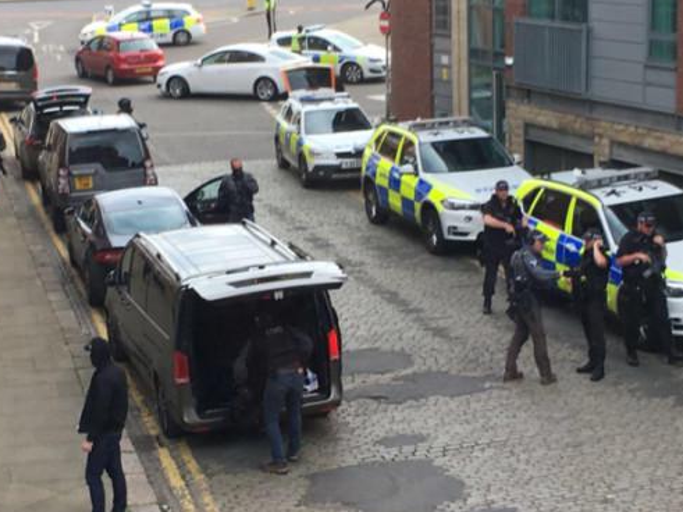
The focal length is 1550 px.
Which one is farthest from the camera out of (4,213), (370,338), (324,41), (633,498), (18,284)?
(324,41)

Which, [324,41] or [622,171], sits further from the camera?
[324,41]

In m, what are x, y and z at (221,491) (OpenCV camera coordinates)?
(-1.03, 2.03, 13.30)

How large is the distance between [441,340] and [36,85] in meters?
24.1

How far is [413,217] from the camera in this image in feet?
77.4

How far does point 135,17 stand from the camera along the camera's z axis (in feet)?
176

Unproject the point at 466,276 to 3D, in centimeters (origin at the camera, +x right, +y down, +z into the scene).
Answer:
(176, 28, 2176)

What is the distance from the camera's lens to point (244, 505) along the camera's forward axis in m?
12.9

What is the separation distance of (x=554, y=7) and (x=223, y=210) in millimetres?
7855

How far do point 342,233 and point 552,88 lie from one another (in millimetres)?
4505

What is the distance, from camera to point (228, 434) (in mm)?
14882

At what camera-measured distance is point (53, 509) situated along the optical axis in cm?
1278

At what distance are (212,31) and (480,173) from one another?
120ft

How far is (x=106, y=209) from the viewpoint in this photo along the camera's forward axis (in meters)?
20.3

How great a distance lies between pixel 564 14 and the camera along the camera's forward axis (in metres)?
26.3

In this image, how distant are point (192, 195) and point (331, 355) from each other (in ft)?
30.6

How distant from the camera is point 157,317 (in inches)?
585

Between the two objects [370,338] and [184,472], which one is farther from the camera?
[370,338]

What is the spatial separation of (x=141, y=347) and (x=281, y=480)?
9.42ft

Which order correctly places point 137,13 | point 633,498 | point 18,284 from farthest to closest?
1. point 137,13
2. point 18,284
3. point 633,498

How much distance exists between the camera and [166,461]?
14.2 m

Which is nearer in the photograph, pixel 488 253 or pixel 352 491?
pixel 352 491

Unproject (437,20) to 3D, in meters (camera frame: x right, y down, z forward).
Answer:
(1.94, -4.76, 31.37)
